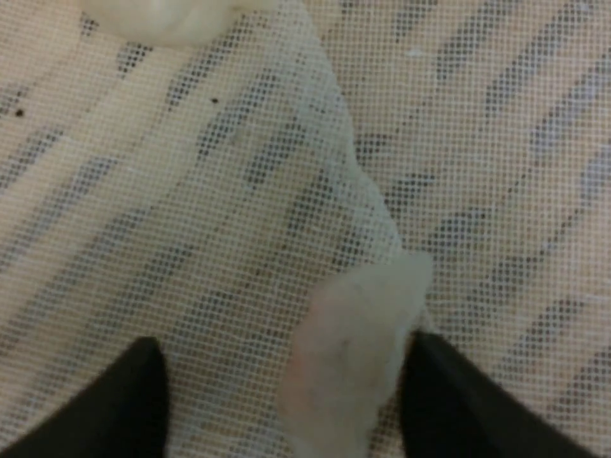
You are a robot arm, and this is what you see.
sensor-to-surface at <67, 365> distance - 11.6 centimeters
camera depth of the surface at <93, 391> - 9.0 centimeters
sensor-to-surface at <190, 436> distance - 11.5 centimeters
